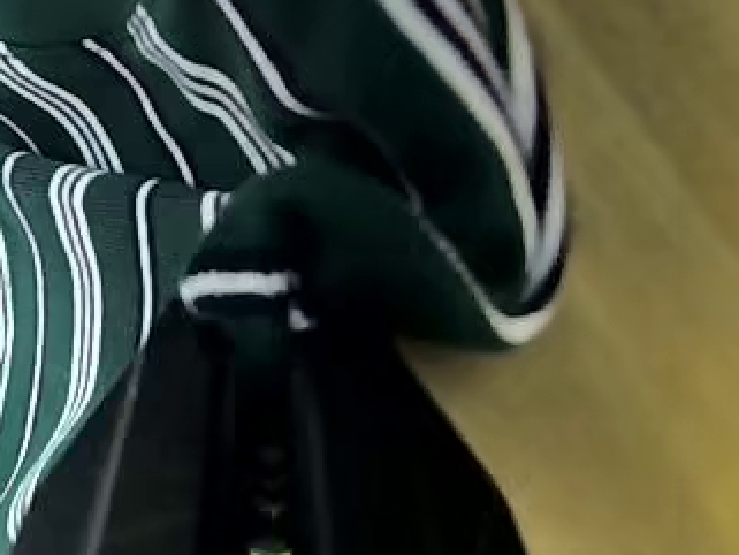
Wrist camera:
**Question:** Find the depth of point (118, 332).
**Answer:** 4.4 in

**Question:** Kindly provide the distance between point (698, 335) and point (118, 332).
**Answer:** 3.2 in

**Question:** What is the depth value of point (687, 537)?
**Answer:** 3.5 in

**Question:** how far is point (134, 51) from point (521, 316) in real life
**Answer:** 3.0 in

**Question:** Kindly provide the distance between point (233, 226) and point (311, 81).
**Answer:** 0.9 in

